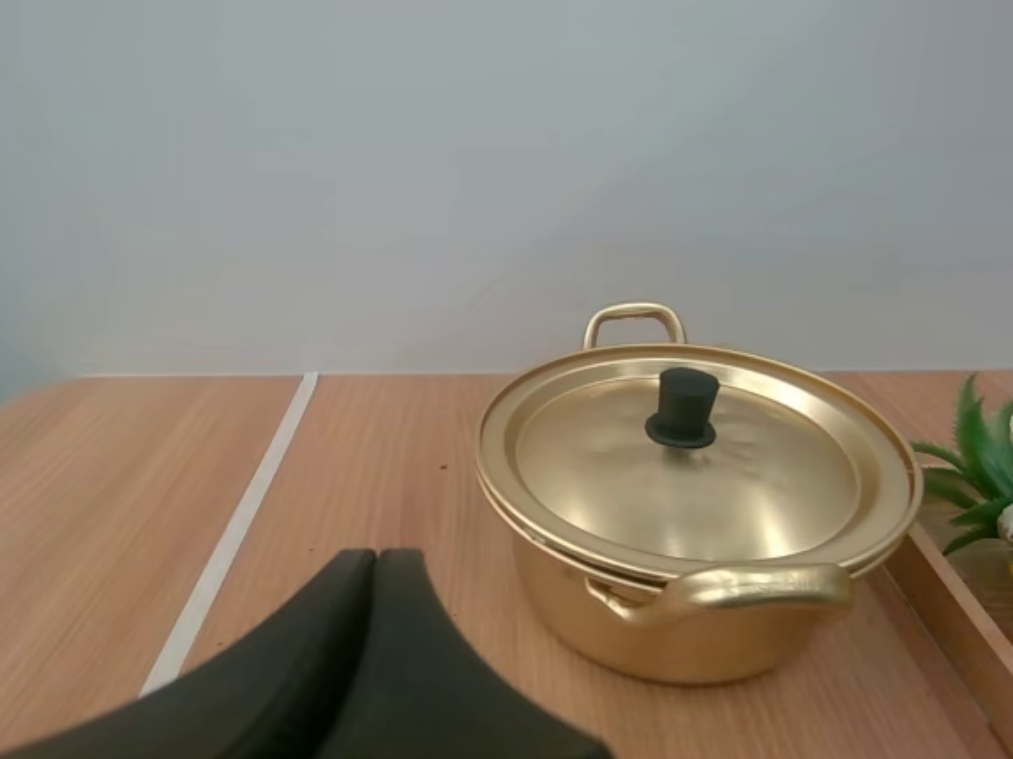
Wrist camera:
Tell me the width of the black knob in the real world. Measure in cm. A rough figure will do. Leave out the unit. -> 2
Depth reading at the black knob (cm)? A rough figure will do. Leave out the unit. -> 26
What does the black knob measure lengthwise (cm)? A rough figure will do. Leave out the unit. -> 3
